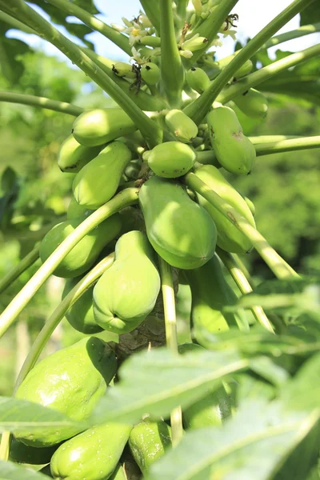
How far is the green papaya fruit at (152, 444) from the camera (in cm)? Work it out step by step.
Edge pixels: (144, 421), (144, 475)
True size ~ 10.2 cm
Size in the image = 475 - 421 = 54 px
Focal length ~ 550 px
Distance from the camera = focal length * true size / size in the image = 550 * 10.2 / 54 = 103.9 cm
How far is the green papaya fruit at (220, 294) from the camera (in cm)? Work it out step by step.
Edge pixels: (214, 255), (245, 329)
True size ~ 18.1 cm
Size in the image = sqrt((245 - 214)**2 + (329 - 255)**2) = 80 px
Distance from the camera = focal length * true size / size in the image = 550 * 18.1 / 80 = 124.4 cm
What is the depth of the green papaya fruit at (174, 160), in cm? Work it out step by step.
Edge pixels: (147, 160), (195, 160)
True size ~ 10.2 cm
Size in the image = 195 - 147 = 48 px
Distance from the camera = focal length * true size / size in the image = 550 * 10.2 / 48 = 116.9 cm
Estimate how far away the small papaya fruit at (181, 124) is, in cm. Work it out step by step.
Edge pixels: (167, 112), (194, 139)
True size ~ 8.2 cm
Size in the image = sqrt((194 - 167)**2 + (139 - 112)**2) = 38 px
Distance from the camera = focal length * true size / size in the image = 550 * 8.2 / 38 = 118.7 cm
